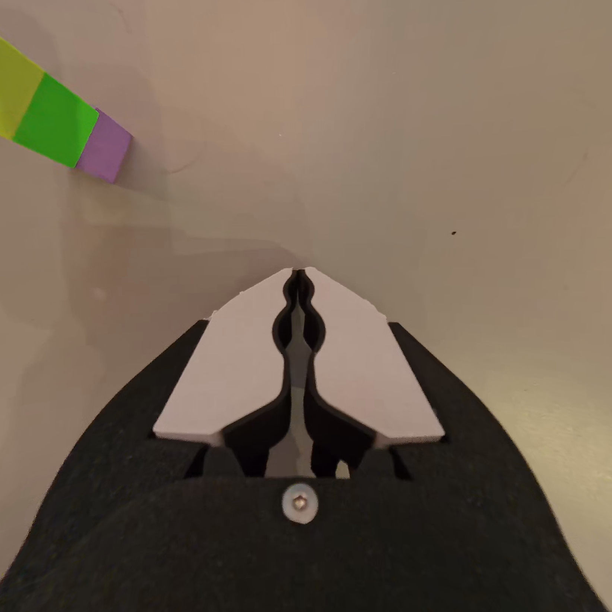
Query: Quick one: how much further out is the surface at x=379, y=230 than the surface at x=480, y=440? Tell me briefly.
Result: Depth difference is 0.078 m.
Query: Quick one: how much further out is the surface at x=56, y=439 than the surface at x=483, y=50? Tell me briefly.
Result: Depth difference is 0.025 m.
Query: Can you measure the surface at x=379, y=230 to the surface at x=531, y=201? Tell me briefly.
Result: Straight line: 0.070 m.
